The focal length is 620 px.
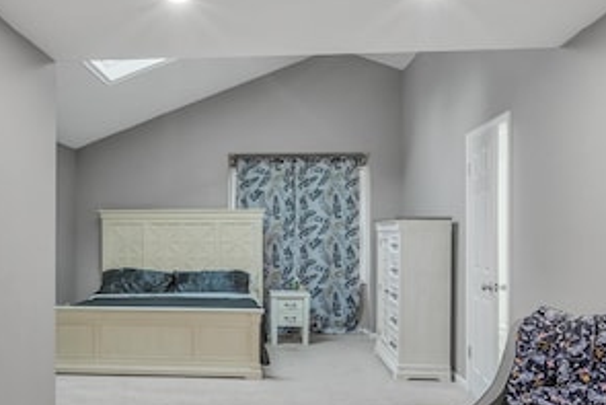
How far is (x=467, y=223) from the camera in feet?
16.7

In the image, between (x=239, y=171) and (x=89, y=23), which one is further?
(x=239, y=171)

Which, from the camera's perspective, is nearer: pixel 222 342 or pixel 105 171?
pixel 222 342

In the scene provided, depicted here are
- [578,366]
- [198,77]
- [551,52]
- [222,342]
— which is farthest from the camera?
[198,77]

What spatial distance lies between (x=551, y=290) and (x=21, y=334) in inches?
111

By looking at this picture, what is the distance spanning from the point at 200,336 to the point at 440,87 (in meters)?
3.14

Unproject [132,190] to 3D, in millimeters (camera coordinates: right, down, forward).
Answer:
(-2136, -148, 7526)

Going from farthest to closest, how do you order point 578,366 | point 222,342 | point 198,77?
1. point 198,77
2. point 222,342
3. point 578,366

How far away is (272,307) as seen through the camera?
7117 millimetres

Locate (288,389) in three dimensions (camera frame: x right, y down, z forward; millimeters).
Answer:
(-135, 1519, 4975)

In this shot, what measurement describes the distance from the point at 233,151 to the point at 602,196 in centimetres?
512

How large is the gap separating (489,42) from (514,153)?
0.97 m

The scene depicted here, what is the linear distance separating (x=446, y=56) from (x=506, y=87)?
4.89ft

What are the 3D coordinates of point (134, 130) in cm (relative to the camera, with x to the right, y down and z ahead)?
(-212, -89, 760)

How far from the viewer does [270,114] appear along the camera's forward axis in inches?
305

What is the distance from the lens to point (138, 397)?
4.54 meters

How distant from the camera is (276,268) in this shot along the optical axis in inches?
309

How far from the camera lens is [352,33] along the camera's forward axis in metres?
3.31

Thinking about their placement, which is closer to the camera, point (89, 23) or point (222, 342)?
point (89, 23)

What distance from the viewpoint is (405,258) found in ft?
18.2

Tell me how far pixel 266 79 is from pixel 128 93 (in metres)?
2.08

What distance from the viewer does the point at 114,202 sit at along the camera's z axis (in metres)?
7.50

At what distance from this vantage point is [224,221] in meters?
7.34
